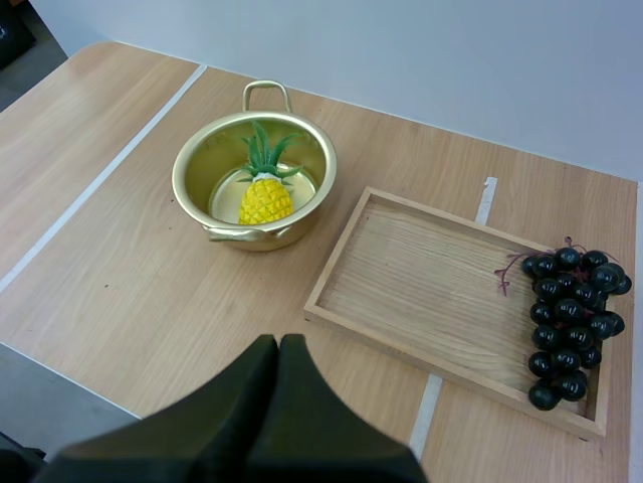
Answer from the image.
is the wooden tray at 422,282 closer than 70 cm to the camera
Answer yes or no.
Answer: Yes
Estimate the distance between the camera and the table at 121,282. Report lengths in centimetres.
Answer: 40.9 cm
Find which of the point at 138,410 and the point at 377,228 lies farther from the camera.
Answer: The point at 377,228
The point at 214,77 from the wooden tray at 422,282, distance, in centimetres?
Answer: 43.7 cm
